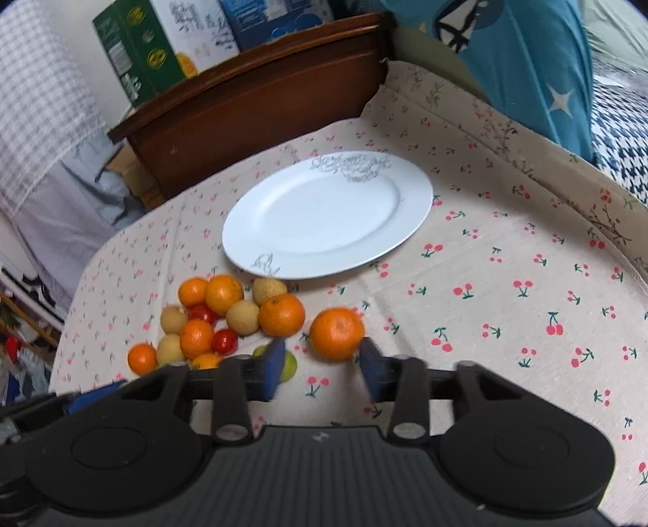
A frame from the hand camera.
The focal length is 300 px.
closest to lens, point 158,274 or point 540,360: point 540,360
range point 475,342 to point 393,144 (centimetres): 28.0
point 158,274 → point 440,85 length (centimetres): 38.3
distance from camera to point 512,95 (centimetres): 16.3
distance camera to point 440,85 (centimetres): 25.8
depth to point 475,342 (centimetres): 16.1
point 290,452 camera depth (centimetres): 5.1
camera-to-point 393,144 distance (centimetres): 35.2
